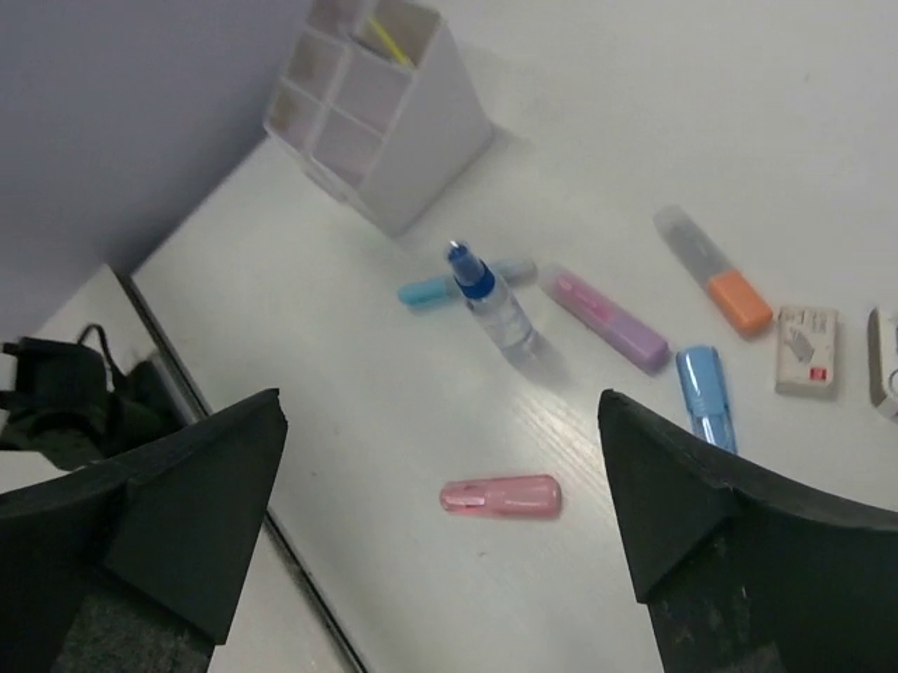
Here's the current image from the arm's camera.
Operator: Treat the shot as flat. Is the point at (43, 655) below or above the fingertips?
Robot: below
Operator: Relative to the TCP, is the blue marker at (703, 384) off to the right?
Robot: yes
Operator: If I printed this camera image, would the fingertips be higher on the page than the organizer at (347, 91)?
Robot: no
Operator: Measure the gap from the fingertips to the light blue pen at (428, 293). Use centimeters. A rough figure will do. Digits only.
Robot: 32
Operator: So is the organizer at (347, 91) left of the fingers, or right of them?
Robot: left
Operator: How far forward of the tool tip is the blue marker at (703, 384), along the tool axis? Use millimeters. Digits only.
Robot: 121
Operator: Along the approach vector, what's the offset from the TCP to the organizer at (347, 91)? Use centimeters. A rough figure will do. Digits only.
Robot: 41
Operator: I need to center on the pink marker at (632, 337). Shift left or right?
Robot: right
